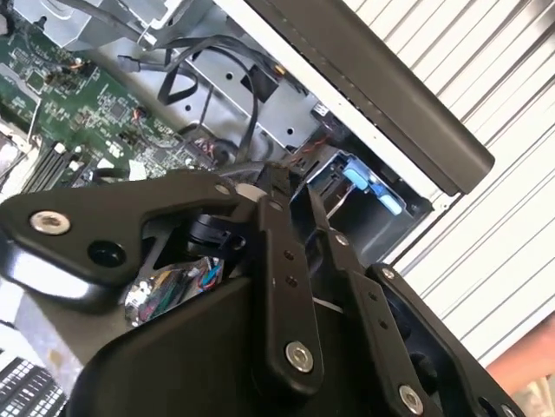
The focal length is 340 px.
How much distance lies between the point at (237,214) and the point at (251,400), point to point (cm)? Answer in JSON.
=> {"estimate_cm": 5.8}
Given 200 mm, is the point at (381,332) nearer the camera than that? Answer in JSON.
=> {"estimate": true}
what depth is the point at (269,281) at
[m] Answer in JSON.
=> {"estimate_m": 0.079}
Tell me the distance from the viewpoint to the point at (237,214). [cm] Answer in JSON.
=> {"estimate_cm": 10.8}
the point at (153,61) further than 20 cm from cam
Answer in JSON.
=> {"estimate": true}
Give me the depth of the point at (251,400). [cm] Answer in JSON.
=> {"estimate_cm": 6.0}
